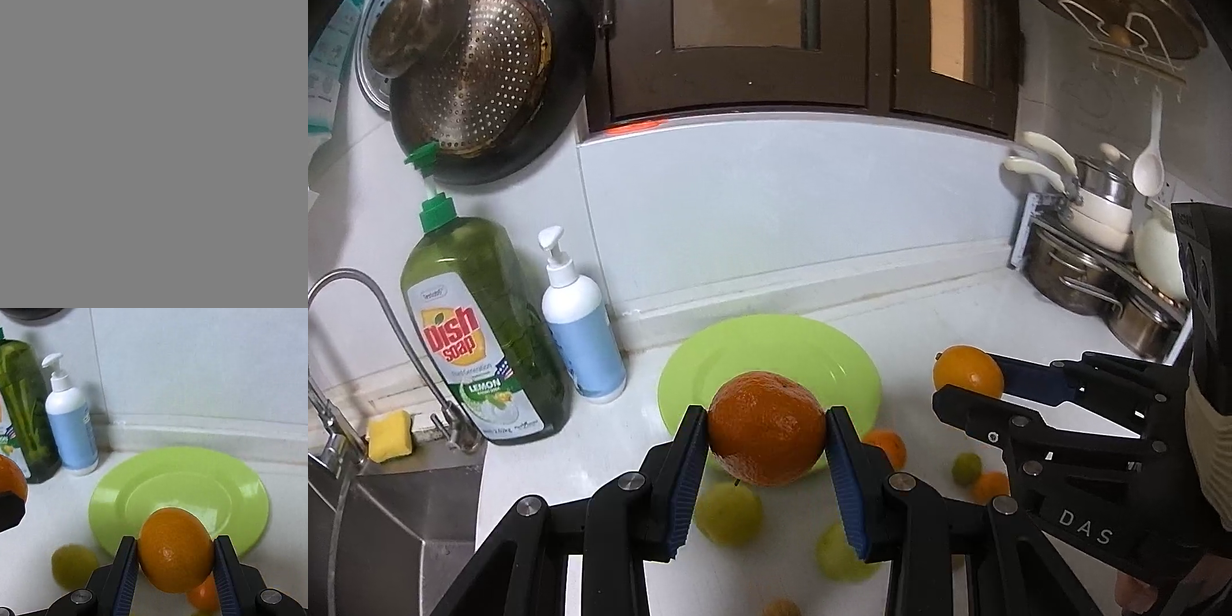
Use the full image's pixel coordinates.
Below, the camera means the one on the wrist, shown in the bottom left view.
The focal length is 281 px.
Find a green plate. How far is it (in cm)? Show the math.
Location: (180, 483)
Opposite edges: (89, 500), (269, 502)
Span in the image = √((269 − 89)² + (502 − 500)²) = 180 px
Physical span ≈ 22.4 cm
Depth = focal length × physical span / span in the image = 281 × 22.4 / 180 = 35.0 cm
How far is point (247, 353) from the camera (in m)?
0.346
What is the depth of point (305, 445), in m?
0.390
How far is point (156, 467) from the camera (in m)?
0.402
